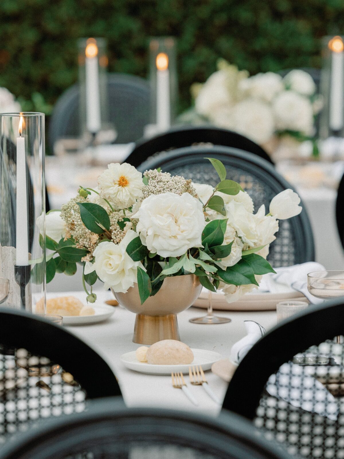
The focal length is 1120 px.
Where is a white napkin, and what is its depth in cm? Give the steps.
Position in the image: (291, 280)
Edge pixels: (259, 284), (324, 269)
Apparent span = sqrt((324 - 259)^2 + (284 - 269)^2) = 67 px
True span ≈ 13.8 cm
Depth = focal length * true span / apparent span = 1120 * 13.8 / 67 = 230.7 cm
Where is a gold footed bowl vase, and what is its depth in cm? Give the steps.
Position in the image: (161, 308)
Edge pixels: (132, 337), (198, 279)
Apparent span = sqrt((198 - 132)^2 + (337 - 279)^2) = 88 px
True span ≈ 15.7 cm
Depth = focal length * true span / apparent span = 1120 * 15.7 / 88 = 199.8 cm
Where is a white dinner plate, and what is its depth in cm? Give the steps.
Position in the image: (168, 369)
Edge pixels: (124, 365), (221, 357)
Apparent span = sqrt((221 - 124)^2 + (365 - 357)^2) = 97 px
True span ≈ 16.7 cm
Depth = focal length * true span / apparent span = 1120 * 16.7 / 97 = 192.8 cm
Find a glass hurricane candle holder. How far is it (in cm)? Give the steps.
Position in the image: (94, 93)
Edge pixels: (91, 38), (97, 143)
Apparent span = sqrt((97 - 91)^2 + (143 - 38)^2) = 105 px
True span ≈ 40.0 cm
Depth = focal length * true span / apparent span = 1120 * 40.0 / 105 = 426.7 cm
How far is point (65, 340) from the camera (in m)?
1.576
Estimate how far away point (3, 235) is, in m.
1.917
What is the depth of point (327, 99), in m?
4.124
